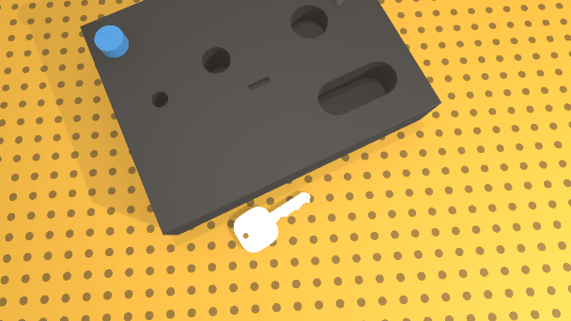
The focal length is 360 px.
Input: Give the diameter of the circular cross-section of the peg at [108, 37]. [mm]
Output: 19
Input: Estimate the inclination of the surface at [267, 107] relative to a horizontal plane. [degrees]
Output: 0
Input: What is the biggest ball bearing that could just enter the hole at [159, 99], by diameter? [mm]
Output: 11
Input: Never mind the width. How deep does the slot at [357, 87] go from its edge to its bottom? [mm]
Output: 26
